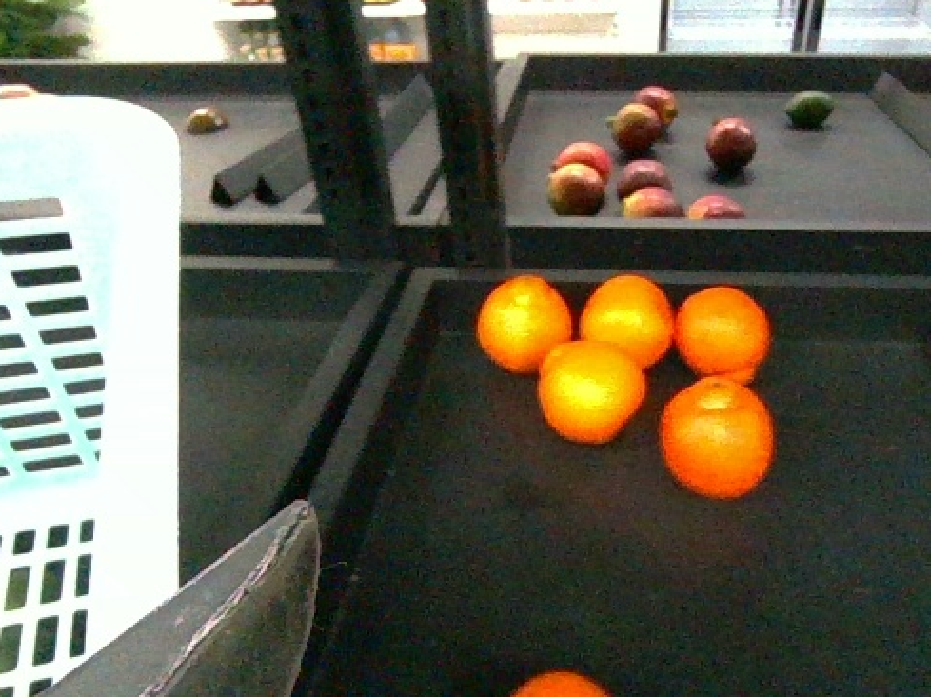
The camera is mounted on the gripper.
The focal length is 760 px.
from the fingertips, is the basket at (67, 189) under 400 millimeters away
Yes
